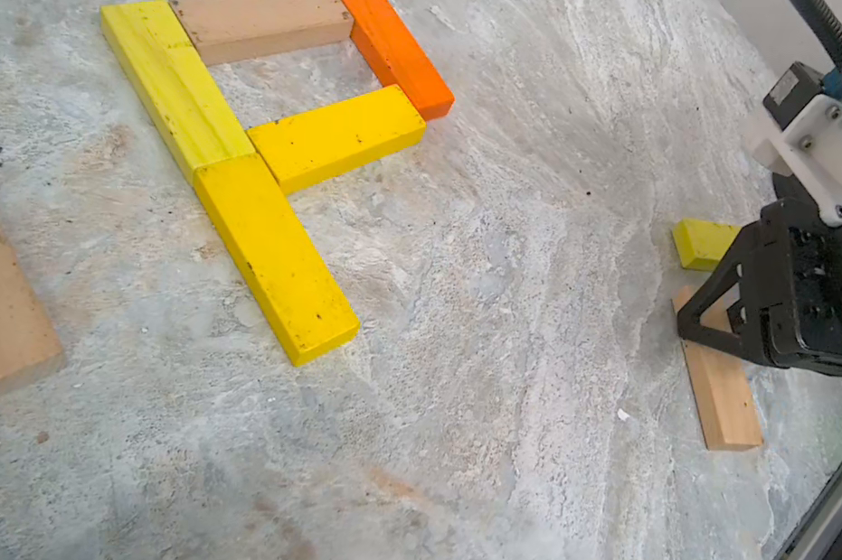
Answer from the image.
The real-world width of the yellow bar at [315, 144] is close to 3.3 centimetres.
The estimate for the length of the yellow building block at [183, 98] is 8.7 centimetres.
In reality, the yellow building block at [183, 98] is 3.1 centimetres wide.
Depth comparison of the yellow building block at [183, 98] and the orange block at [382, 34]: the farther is the orange block.
